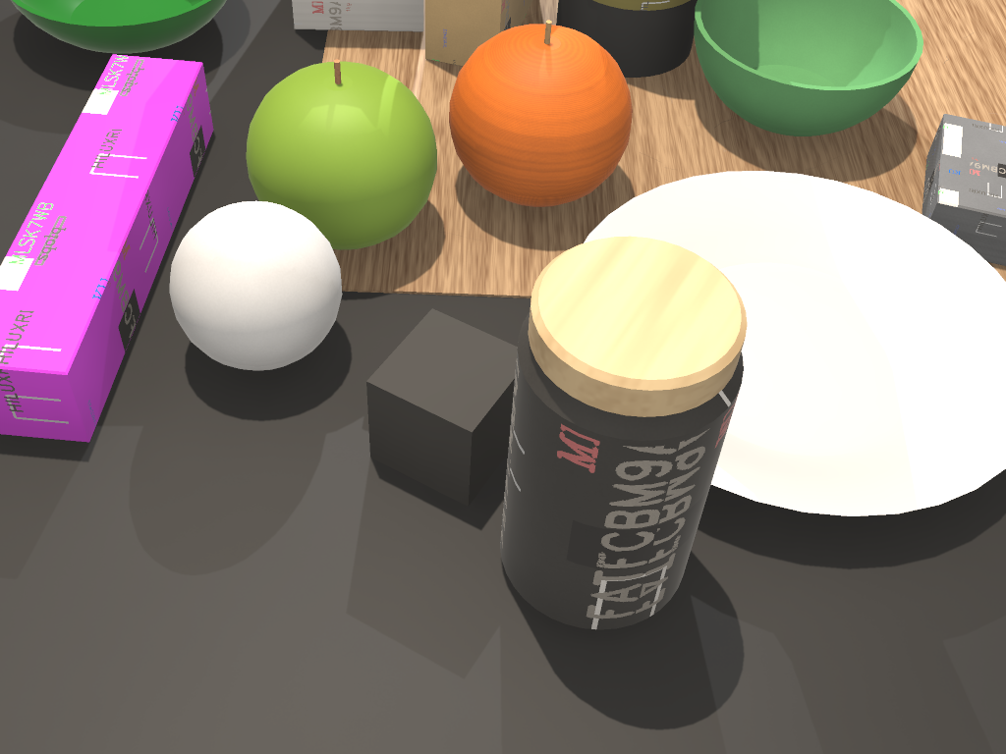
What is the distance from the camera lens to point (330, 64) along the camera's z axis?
499 millimetres

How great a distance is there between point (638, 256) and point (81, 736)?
23.0cm

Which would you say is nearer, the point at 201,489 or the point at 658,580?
the point at 658,580

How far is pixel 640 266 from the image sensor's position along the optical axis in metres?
0.344

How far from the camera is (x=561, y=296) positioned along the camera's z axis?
0.334m

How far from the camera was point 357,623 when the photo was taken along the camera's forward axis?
1.334 ft

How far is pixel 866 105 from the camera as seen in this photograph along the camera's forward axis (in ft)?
1.847

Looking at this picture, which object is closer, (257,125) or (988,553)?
(988,553)

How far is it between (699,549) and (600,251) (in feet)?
0.458

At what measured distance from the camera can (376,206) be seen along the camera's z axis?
1.601 feet

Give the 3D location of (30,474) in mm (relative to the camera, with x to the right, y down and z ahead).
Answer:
(-176, 36, 441)

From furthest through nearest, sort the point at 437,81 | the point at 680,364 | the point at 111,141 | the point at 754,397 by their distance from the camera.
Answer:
the point at 437,81, the point at 111,141, the point at 754,397, the point at 680,364

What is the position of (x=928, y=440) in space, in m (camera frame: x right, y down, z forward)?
(0.166, 0.025, 0.462)

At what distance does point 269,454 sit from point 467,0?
27.5cm

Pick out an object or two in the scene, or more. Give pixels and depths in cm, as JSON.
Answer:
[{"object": "bowl", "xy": [806, 57], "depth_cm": 63.7}, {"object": "jar", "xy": [617, 426], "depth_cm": 32.7}]

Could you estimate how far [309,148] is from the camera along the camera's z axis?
0.475 meters

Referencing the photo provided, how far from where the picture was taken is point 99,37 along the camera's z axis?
1.923 feet

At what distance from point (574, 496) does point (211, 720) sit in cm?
14.0
